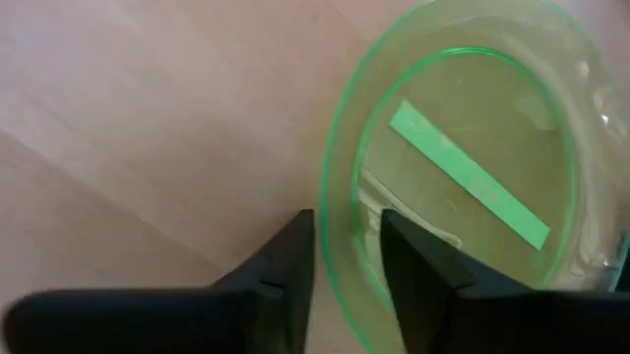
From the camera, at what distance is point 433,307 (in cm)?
6.8

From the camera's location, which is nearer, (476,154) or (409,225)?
(409,225)

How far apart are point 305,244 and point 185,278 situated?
0.139 feet

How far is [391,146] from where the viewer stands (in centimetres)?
11.6

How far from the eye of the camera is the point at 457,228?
0.414 ft

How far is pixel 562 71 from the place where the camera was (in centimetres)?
14.4

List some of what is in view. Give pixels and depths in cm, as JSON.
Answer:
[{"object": "lime plate", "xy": [463, 177], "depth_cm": 12.7}]

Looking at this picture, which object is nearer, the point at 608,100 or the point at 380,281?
the point at 380,281

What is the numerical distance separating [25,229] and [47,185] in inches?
0.49

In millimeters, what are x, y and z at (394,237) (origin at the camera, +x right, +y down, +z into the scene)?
(22, 16, 89)

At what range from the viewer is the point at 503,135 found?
132 mm

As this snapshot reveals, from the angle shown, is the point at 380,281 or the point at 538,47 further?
the point at 538,47

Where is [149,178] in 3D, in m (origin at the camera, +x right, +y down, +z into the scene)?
(-0.048, 0.000, 0.092)

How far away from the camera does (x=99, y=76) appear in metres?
0.087

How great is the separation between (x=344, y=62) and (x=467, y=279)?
7.9cm

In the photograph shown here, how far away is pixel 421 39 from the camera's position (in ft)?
0.399

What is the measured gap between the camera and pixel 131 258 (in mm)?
91

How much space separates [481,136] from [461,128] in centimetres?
1.1
